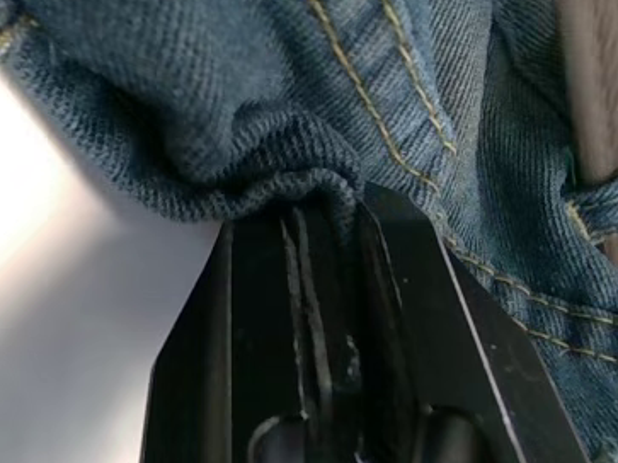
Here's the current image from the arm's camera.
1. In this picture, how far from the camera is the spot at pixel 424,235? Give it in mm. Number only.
74
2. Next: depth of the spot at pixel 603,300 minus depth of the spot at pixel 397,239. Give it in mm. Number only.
51
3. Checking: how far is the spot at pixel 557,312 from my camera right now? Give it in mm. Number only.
125
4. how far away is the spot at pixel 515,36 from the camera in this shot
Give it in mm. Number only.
123
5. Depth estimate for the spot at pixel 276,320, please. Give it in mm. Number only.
63
